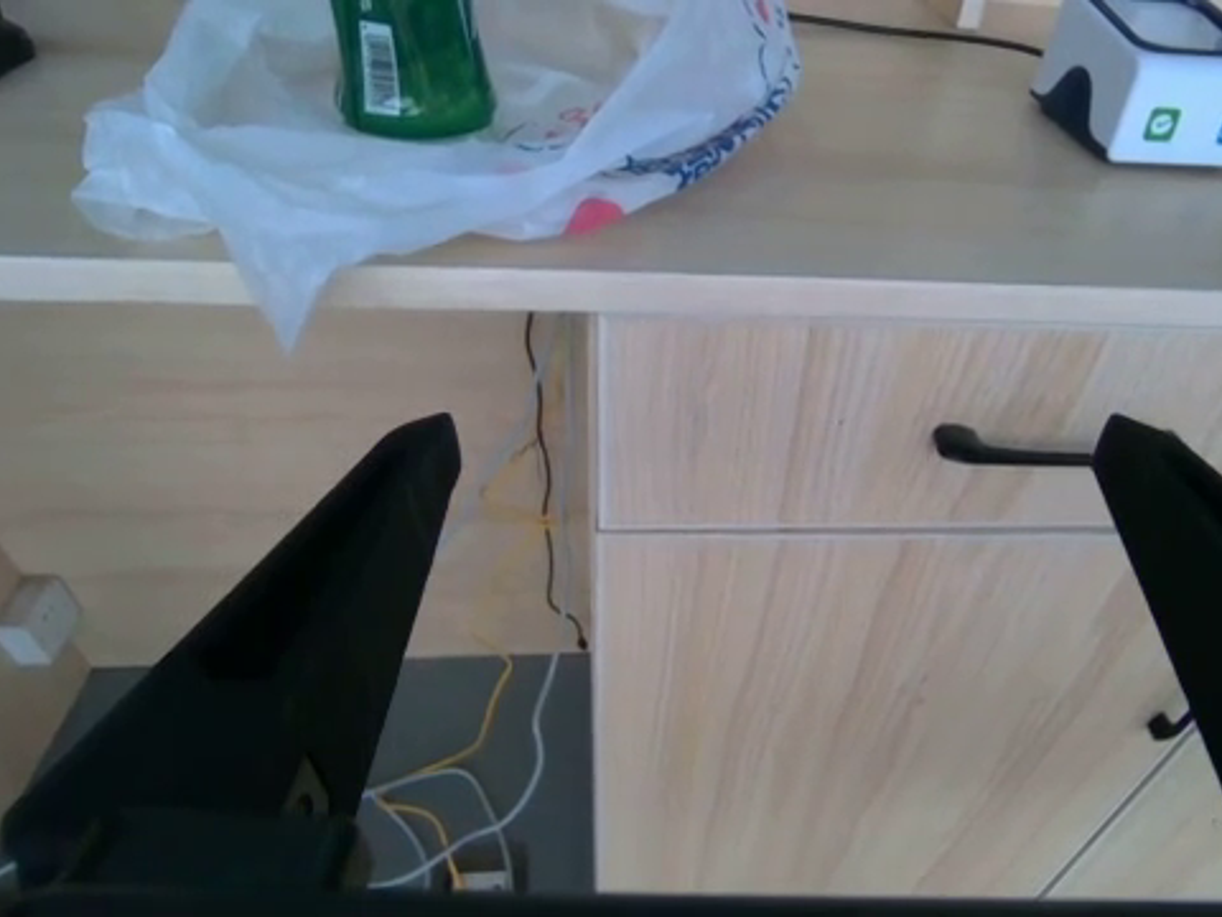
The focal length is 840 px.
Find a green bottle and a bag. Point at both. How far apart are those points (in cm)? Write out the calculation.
Green bottle: at (413, 80), depth ≈ 33.8 cm
Bag: at (640, 85), depth ≈ 32.5 cm
Gap across the image ≈ 9.5 cm
Depth gap = 33.8 - 32.5 = 1.3 cm
Straight-line distance = sqrt(gap across the image^2 + depth gap^2) = sqrt(9.5^2 + 1.3^2) = 9.6 cm
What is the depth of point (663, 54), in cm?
32.7
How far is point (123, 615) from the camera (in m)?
1.088
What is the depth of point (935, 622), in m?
0.499
